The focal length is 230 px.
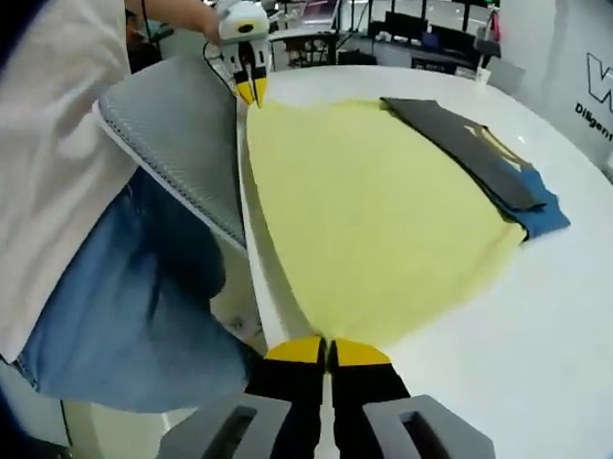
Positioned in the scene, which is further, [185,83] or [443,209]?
[185,83]

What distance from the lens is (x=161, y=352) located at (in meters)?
0.17

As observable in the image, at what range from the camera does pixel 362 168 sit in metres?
0.24

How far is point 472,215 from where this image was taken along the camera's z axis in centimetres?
19.3

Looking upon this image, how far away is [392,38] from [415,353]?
3.04 metres

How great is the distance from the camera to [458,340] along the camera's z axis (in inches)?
4.86

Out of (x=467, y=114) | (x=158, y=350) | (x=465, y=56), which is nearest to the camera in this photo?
(x=158, y=350)

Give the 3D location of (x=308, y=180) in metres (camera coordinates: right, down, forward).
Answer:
(0.002, -0.050, 0.234)

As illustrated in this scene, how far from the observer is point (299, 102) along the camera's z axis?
1.292ft

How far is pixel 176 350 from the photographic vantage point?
19.4cm

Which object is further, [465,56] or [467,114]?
[465,56]

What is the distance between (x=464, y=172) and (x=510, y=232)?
10.2 centimetres

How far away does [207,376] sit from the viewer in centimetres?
23.3

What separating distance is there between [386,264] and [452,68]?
2.70m

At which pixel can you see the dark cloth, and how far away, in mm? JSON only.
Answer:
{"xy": [476, 159], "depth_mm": 254}

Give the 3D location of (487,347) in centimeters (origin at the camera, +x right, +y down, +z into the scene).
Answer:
(12.8, 8.6, 11.4)

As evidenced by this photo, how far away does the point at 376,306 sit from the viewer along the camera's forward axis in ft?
0.48

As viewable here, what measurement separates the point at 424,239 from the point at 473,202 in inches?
3.63
